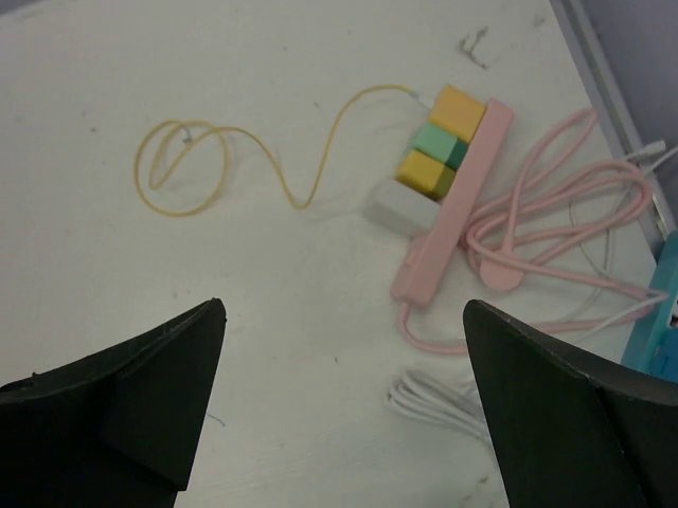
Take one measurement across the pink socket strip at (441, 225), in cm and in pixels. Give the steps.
Real size ≈ 20.3 cm
Edge pixels: (407, 302), (498, 101)
Size in pixels = sqrt((498 - 407)^2 + (302 - 101)^2) = 221 px
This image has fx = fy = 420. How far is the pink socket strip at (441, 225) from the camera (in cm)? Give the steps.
Distance from the camera = focal length * real size / size in pixels = 420 * 20.3 / 221 = 38.6 cm
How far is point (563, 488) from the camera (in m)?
0.083
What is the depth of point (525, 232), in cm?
39.4
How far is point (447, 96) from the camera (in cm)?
36.8
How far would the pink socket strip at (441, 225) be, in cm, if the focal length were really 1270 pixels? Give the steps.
Distance from the camera = focal length * real size / size in pixels = 1270 * 20.3 / 221 = 116.7 cm
